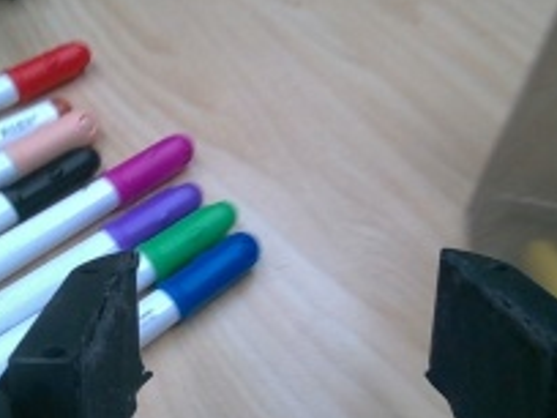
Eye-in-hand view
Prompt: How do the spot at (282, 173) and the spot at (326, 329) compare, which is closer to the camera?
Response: Looks like the spot at (326, 329).

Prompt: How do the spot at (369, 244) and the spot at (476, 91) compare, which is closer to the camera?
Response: Looks like the spot at (369, 244).

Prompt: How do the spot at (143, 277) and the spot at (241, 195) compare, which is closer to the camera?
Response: Looks like the spot at (143, 277).

